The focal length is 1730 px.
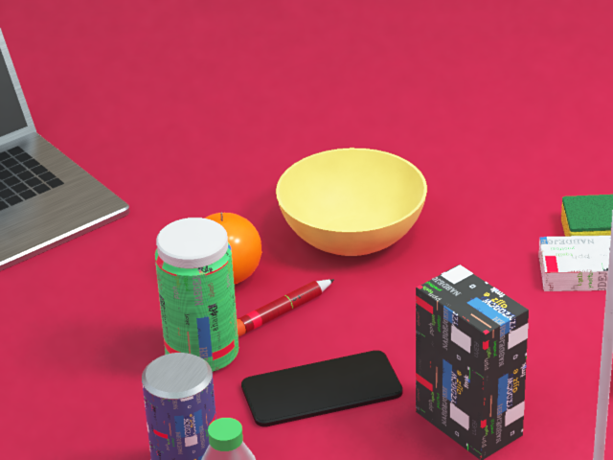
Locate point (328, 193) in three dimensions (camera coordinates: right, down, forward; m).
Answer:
(0.025, -0.043, 2.026)

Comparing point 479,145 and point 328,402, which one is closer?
point 328,402

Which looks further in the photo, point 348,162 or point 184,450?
point 348,162

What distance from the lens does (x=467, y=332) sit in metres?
1.60

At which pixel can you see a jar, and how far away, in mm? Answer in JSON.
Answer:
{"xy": [197, 290], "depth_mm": 1728}

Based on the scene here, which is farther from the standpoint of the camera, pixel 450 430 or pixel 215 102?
pixel 215 102

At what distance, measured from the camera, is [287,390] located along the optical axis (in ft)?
5.77

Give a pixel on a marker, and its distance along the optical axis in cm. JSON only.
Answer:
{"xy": [281, 306], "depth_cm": 186.2}

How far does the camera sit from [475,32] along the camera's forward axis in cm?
237.8

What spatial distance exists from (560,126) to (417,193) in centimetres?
28.6

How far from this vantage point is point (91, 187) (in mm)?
2072

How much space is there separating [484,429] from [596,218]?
39.0 cm

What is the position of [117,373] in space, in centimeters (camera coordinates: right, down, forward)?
(-19.7, 14.9, 180.3)

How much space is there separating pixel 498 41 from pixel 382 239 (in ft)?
1.81

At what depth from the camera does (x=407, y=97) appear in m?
2.24

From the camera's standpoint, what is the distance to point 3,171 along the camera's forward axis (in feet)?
6.91

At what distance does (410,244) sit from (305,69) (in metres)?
0.43

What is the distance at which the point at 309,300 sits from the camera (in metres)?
1.89

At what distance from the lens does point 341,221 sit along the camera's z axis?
2.01 meters
